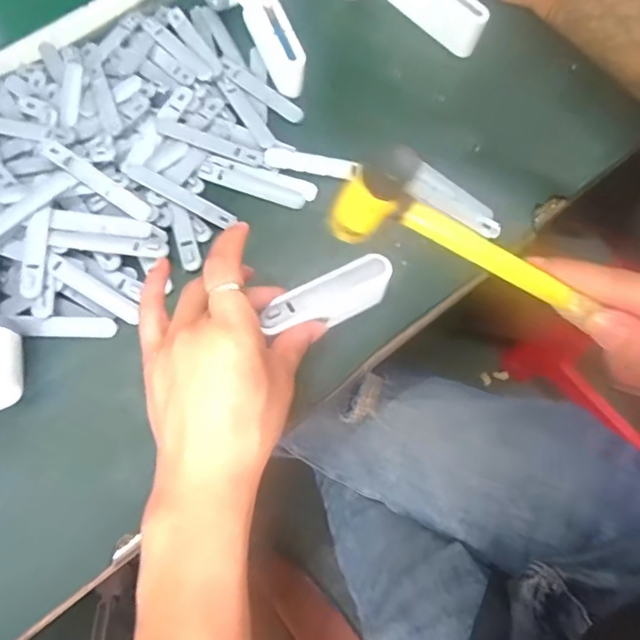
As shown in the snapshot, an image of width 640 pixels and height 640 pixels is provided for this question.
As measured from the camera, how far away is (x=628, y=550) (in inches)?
16.23

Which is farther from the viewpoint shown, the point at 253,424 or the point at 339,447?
the point at 339,447

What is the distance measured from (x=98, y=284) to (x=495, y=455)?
0.345 m

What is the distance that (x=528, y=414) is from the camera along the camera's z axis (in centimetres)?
47.6

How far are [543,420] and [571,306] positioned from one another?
22.4 cm

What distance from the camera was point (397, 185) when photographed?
1.440 feet

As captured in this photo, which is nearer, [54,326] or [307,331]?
[307,331]

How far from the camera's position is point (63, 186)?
406mm

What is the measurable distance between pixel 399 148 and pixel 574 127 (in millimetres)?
162

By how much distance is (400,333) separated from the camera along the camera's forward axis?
395 mm

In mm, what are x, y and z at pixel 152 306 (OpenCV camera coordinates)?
(-103, -8, 330)

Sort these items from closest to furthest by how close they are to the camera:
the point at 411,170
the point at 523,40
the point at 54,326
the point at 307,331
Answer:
the point at 307,331 < the point at 54,326 < the point at 411,170 < the point at 523,40

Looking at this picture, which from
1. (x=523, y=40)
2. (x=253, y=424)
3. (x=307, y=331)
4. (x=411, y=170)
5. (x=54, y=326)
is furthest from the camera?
(x=523, y=40)

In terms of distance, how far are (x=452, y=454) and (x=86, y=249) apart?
33.7 centimetres

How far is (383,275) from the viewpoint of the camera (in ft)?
1.226

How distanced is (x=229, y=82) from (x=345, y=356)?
0.882ft

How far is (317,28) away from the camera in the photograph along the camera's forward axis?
1.632ft

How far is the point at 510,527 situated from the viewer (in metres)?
0.443

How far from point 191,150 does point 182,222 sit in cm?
6.6

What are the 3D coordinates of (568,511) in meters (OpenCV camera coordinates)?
(0.196, 0.152, 0.423)

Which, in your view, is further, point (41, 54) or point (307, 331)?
point (41, 54)

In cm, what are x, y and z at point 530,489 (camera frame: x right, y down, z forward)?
(17.1, 13.8, 43.5)

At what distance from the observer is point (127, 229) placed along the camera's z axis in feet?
1.338
